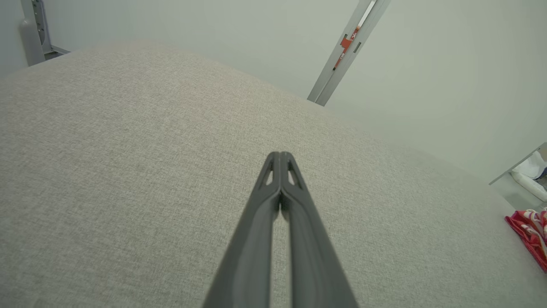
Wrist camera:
depth order the surface at (439, 183) vs the surface at (162, 193) - farther: surface at (439, 183)
point-to-point distance the surface at (48, 157)–the surface at (162, 193) (centimetres): 9.7
the surface at (45, 106) depth from viewpoint (centimetres): 19.8
the surface at (492, 167) camera distance (centimetres): 91.5
farther from lens, the surface at (475, 76) or the surface at (498, 156): surface at (498, 156)
camera range to the surface at (48, 157) (centimetres): 16.4
the surface at (498, 156) ↔ the surface at (45, 106) distance (centimetres): 140.3
